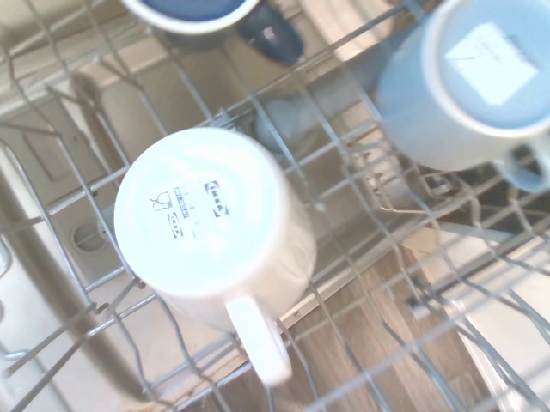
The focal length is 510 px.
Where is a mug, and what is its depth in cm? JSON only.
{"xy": [212, 227], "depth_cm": 24.3}
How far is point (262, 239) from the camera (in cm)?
24.0
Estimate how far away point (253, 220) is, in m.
0.242
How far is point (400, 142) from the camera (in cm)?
31.5
